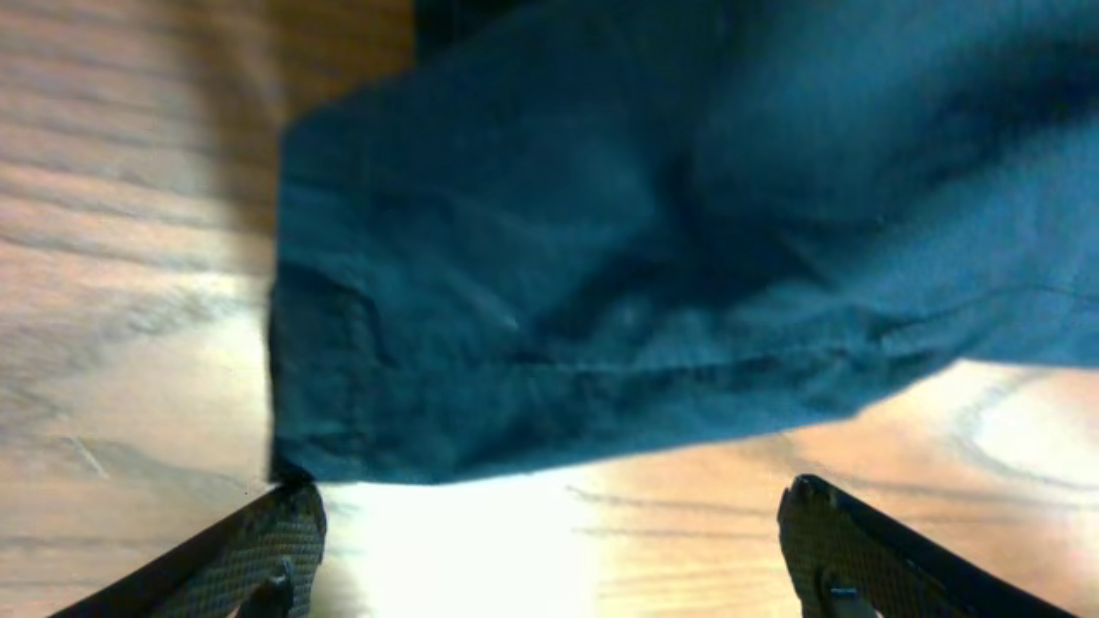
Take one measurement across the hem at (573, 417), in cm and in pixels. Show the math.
Physical span ~ 18.0 cm
Edge pixels: (277, 417), (849, 417)
Span in pixels = 849 - 277 = 572 px
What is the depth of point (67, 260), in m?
0.11
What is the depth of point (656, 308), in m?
0.15
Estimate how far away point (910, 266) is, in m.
0.17
